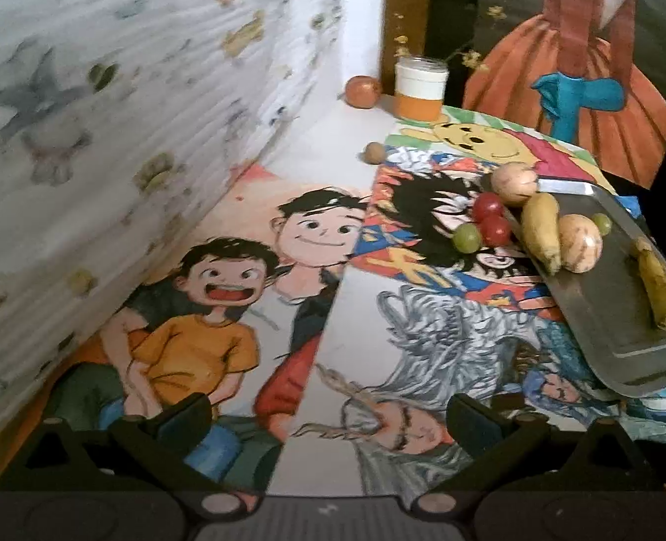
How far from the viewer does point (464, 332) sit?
230mm

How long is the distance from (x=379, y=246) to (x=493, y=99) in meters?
0.718

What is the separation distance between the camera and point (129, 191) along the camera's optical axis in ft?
0.598

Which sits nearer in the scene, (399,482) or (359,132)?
(399,482)

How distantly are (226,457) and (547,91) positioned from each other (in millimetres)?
952

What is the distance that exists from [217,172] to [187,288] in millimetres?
98

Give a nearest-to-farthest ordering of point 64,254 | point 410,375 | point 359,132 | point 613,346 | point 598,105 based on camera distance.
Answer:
1. point 64,254
2. point 410,375
3. point 613,346
4. point 359,132
5. point 598,105

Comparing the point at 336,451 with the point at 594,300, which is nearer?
the point at 336,451

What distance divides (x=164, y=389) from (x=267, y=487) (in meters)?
0.083

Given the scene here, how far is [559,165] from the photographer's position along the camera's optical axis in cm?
49.5

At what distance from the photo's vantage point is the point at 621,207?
356mm

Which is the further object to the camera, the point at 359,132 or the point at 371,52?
the point at 371,52

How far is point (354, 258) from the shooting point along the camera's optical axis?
277 millimetres

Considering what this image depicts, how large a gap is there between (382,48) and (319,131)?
0.257 metres

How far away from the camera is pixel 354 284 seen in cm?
25.5

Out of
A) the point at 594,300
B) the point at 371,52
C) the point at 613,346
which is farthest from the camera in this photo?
the point at 371,52

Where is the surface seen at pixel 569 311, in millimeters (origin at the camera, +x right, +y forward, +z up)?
(180, 237, -27)

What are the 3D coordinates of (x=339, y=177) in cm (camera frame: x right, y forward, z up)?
(0.8, 39.3, 10.2)

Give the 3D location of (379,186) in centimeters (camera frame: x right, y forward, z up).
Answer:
(4.8, 37.7, 8.9)

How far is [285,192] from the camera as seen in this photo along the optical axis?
0.360m

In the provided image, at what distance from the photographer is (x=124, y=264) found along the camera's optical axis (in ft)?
0.636

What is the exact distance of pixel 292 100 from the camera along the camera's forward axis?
1.249ft

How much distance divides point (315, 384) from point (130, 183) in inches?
6.10
